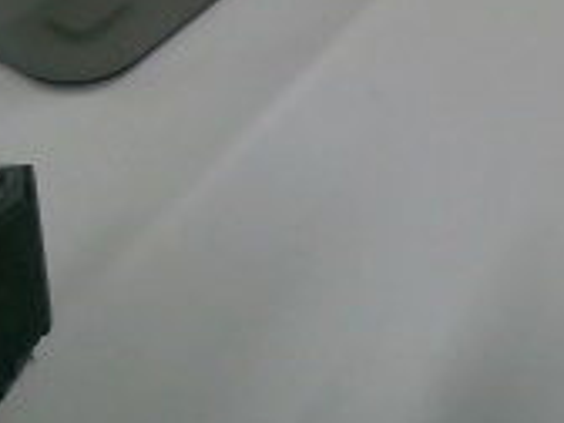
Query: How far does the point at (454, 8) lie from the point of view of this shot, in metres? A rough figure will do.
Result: 0.24m
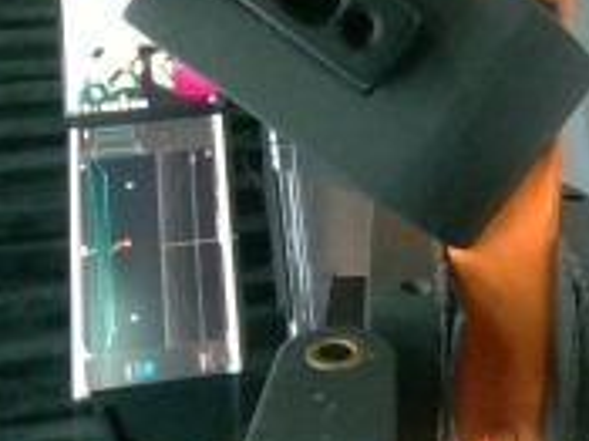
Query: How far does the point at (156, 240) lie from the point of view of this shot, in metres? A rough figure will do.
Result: 1.66m
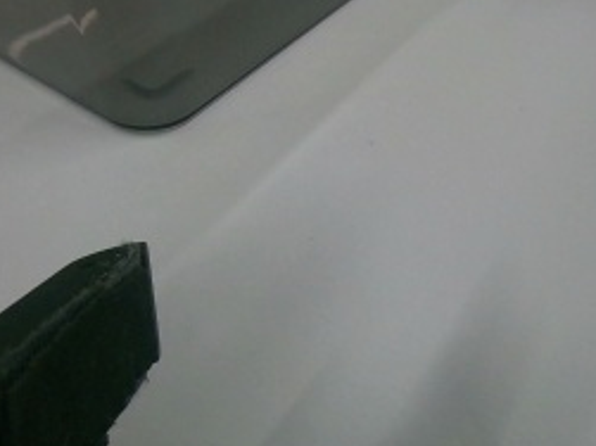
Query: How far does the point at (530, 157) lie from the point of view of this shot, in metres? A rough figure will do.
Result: 0.20m
